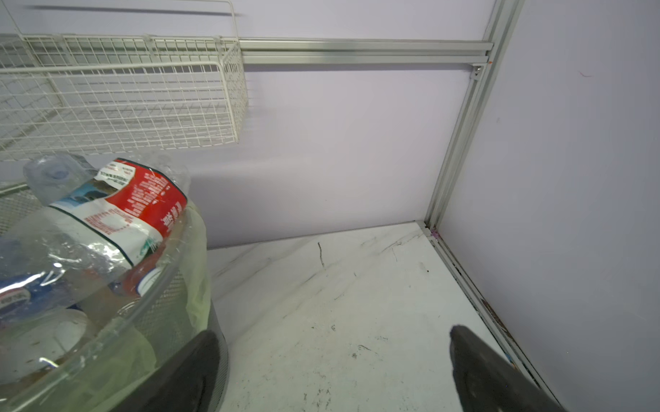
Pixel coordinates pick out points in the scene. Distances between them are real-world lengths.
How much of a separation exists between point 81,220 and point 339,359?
0.382 m

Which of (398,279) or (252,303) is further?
(398,279)

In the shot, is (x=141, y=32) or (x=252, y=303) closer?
(x=141, y=32)

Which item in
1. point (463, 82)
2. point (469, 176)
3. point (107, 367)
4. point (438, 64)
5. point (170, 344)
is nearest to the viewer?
point (107, 367)

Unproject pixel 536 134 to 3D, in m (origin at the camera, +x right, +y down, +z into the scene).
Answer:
(0.340, -0.109, 0.398)

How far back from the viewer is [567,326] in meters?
0.386

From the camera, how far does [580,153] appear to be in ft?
1.121

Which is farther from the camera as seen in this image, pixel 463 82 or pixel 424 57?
pixel 463 82

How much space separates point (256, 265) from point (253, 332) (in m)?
0.143

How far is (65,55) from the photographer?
12.85 inches

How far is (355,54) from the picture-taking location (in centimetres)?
40.1

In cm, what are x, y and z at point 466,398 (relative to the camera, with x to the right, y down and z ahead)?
(4.7, 6.2, 8.4)

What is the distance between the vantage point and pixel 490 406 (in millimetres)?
75

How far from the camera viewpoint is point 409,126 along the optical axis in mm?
519

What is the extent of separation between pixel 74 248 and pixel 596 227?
1.874 feet

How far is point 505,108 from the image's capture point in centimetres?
44.7

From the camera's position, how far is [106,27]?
1.079 feet

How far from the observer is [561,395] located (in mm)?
407

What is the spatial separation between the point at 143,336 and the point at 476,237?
1.984 ft

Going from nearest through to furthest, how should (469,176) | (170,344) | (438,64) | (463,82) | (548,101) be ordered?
(170,344) → (548,101) → (438,64) → (463,82) → (469,176)

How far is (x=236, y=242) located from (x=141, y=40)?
1.338 feet

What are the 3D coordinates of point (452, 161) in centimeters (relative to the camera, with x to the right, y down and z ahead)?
(28.8, -9.8, 57.1)

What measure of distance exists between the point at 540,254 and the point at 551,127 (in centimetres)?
19.6
